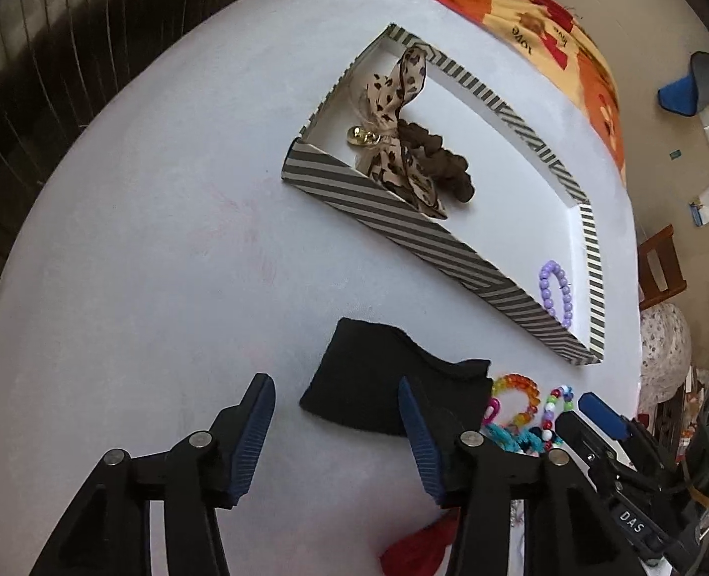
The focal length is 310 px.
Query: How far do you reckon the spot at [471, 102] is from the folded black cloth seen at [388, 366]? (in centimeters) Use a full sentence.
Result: The Euclidean distance from the spot at [471, 102] to the folded black cloth seen at [388, 366] measures 29.9 cm.
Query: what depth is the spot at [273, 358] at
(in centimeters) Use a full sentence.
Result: In camera coordinates, the spot at [273, 358] has a depth of 13.8 cm.
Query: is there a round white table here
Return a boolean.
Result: true
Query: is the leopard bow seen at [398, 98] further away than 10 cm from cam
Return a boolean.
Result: true
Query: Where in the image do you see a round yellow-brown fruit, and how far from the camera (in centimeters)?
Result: The camera can't see the round yellow-brown fruit from here.
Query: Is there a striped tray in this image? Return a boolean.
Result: true
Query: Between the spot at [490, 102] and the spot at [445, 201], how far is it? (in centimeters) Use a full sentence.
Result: The Euclidean distance from the spot at [445, 201] to the spot at [490, 102] measures 16.8 cm.
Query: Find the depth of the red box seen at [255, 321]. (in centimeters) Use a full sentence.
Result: I can't find the red box in this picture.
